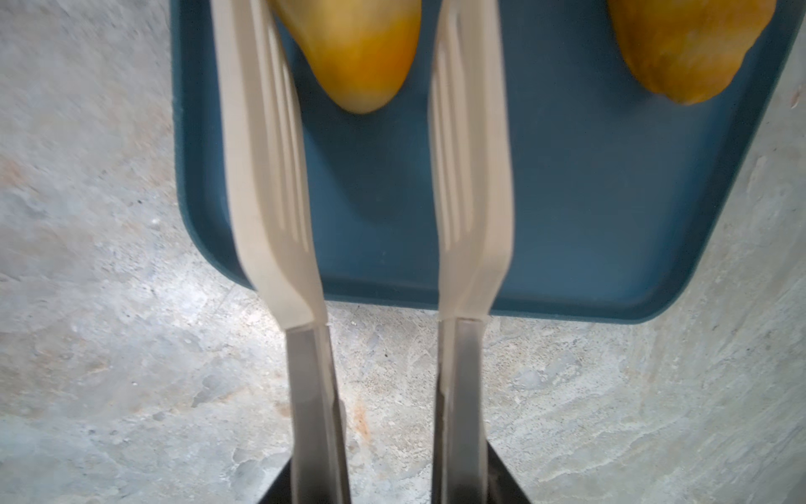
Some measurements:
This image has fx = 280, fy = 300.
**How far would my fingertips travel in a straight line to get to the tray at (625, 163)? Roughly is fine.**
17 cm

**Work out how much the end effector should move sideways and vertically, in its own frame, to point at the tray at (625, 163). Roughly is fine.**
right by 13 cm, up by 7 cm

